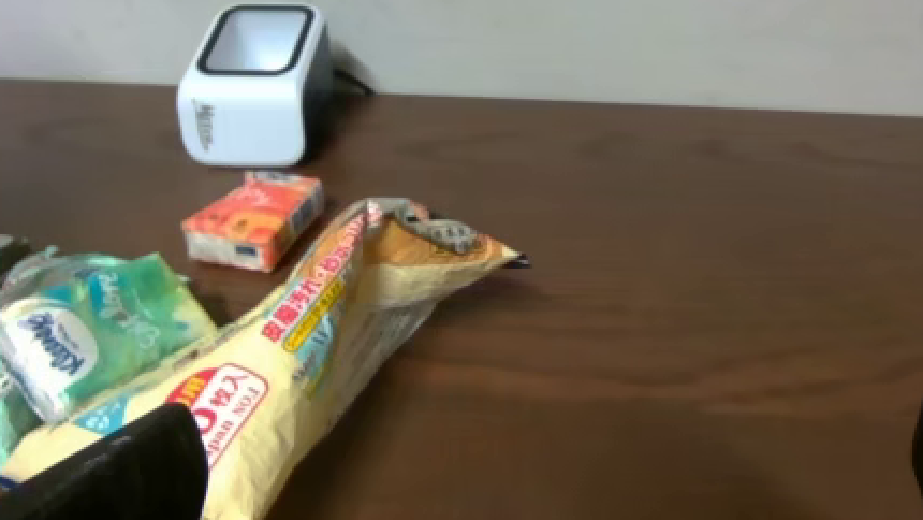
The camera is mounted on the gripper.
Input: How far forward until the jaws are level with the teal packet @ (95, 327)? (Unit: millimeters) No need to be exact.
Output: The teal packet @ (95, 327) is 167 millimeters ahead.
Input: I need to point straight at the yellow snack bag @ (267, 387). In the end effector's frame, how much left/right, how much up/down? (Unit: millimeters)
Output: The gripper should go 94 millimeters left and 81 millimeters down.
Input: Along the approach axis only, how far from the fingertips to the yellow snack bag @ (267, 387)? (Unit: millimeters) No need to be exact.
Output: Roughly 113 millimeters ahead of the tips.
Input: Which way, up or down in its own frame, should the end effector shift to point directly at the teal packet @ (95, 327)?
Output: For pointing at the teal packet @ (95, 327), the required vertical shift in the end effector's frame is down.
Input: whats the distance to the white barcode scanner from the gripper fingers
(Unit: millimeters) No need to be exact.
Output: Distance is 444 millimeters.
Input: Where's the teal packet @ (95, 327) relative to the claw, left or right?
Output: My answer: left.
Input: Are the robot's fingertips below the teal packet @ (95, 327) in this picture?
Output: Yes.
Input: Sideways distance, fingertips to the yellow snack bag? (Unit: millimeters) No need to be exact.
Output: Best guess: 94 millimeters left.
